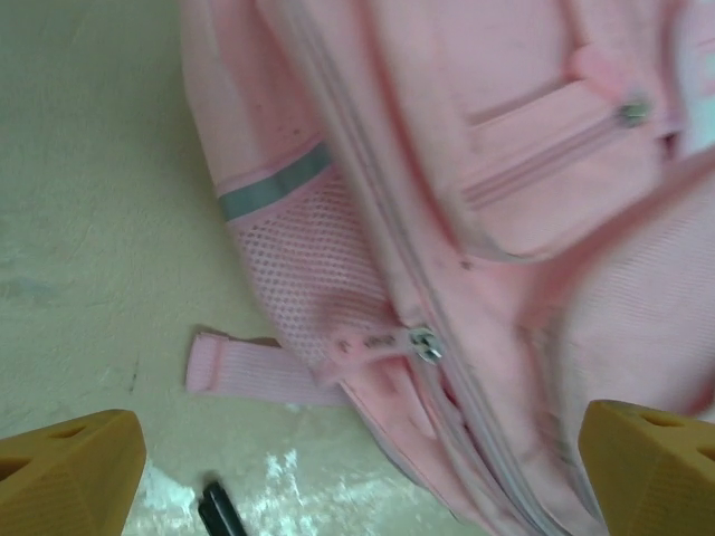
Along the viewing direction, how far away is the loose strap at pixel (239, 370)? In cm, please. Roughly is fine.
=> 20cm
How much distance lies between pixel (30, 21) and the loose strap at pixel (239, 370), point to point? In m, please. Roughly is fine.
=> 0.17m
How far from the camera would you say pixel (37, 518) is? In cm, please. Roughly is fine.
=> 7cm
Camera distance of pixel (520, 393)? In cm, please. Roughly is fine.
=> 19cm
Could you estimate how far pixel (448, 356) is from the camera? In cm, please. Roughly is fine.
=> 17cm
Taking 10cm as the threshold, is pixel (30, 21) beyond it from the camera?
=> Yes
